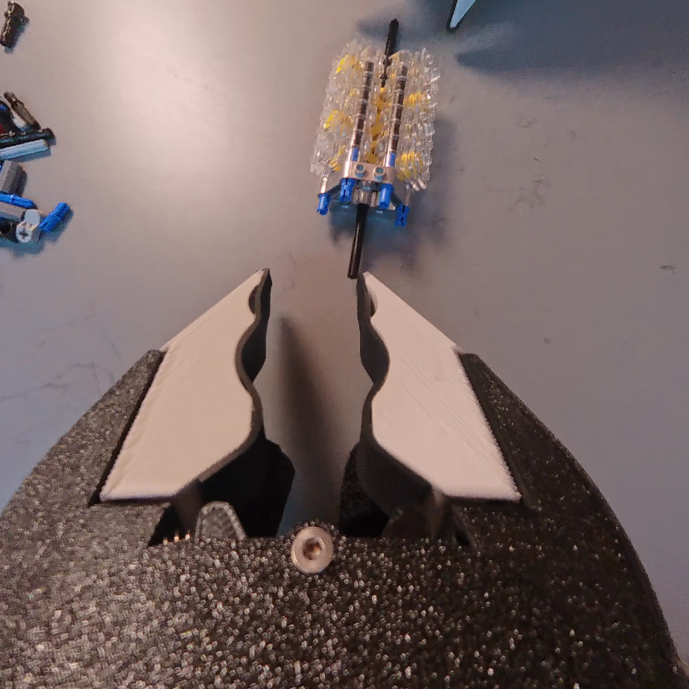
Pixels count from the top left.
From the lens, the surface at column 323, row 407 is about 15.6 cm away.
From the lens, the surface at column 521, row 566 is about 5.9 cm away.
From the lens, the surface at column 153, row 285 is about 15.9 cm away.
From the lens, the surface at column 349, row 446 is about 15.4 cm away.
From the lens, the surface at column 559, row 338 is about 16.7 cm away.
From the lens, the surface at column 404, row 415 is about 8.0 cm away.
